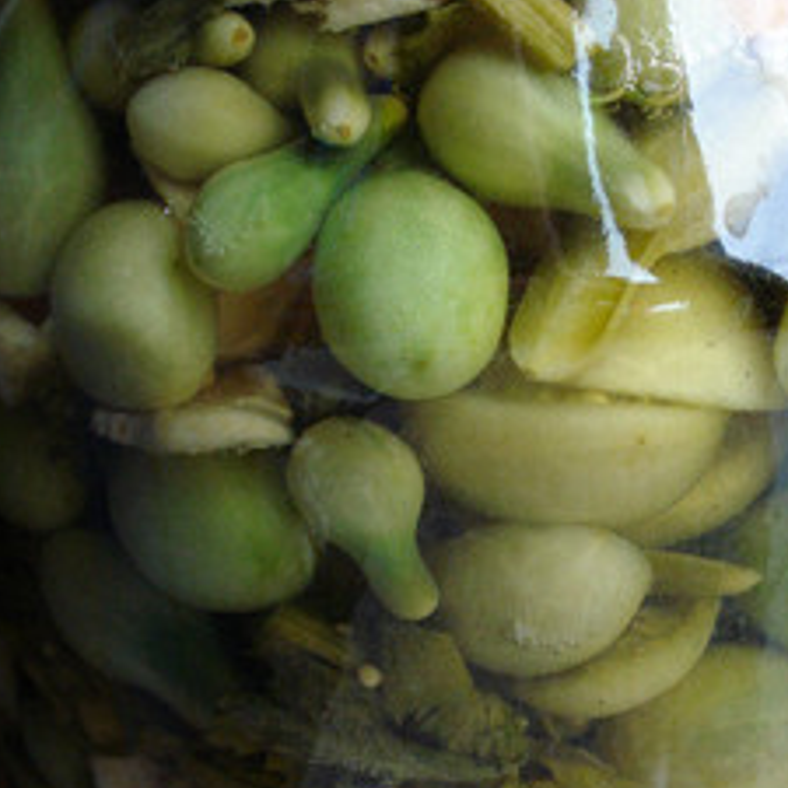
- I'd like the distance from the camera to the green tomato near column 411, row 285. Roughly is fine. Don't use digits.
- Three hundred seventy-two millimetres
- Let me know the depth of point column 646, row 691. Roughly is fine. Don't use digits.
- Four hundred one millimetres
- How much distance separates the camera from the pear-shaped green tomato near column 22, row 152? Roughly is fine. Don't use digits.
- Three hundred ninety-seven millimetres
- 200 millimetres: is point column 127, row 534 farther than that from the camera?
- Yes
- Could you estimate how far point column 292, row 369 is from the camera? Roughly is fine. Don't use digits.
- Three hundred eighty-four millimetres
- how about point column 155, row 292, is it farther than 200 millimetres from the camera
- Yes
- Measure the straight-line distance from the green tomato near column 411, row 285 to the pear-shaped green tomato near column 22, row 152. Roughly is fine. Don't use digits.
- Fifty-nine millimetres
